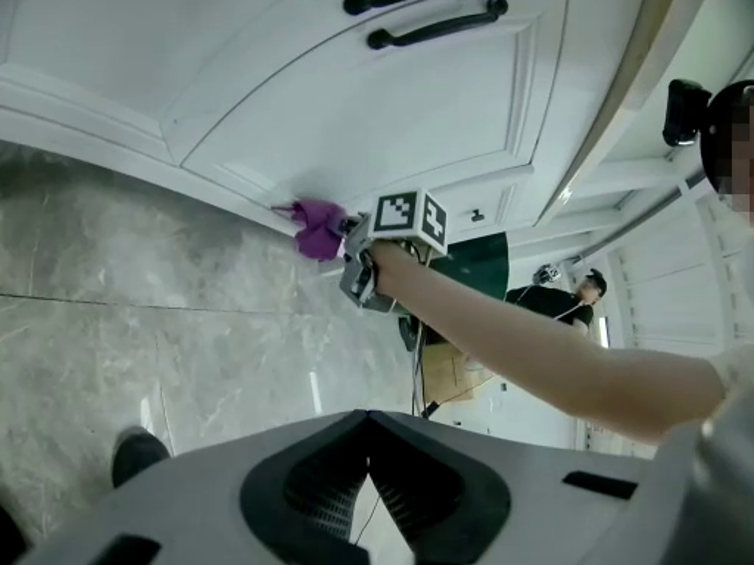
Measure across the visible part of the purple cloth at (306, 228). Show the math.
True size ~ 9.4 cm
Opposite edges: (302, 253), (313, 199)
Apparent size = sqrt((313 - 302)**2 + (253 - 199)**2) = 55 px
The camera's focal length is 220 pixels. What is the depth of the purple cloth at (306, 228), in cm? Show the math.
Distance = focal length * true size / apparent size = 220 * 9.4 / 55 = 37.6 cm
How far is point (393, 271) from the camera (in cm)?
26.9
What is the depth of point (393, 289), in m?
0.274
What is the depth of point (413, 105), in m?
0.198
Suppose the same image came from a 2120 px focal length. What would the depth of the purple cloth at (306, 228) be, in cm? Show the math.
Distance = focal length * true size / apparent size = 2120 * 9.4 / 55 = 362.3 cm
